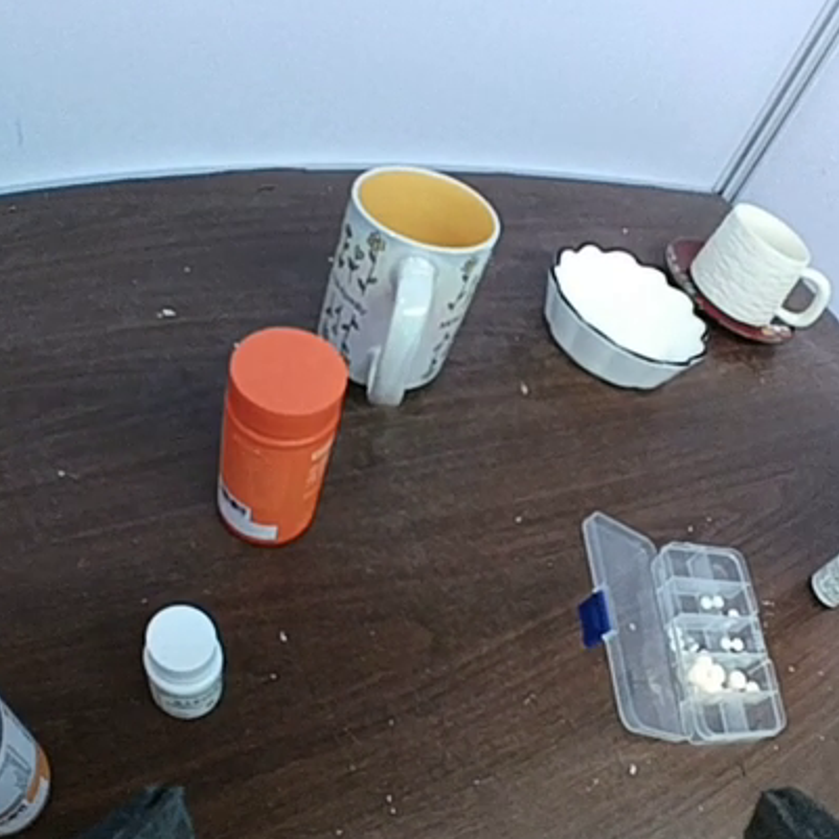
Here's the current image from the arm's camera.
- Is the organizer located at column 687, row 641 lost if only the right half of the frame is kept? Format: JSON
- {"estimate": "no"}
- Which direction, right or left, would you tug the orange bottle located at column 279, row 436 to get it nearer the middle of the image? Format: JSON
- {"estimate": "right"}
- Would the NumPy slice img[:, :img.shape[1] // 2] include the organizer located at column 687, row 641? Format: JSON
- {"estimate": "no"}
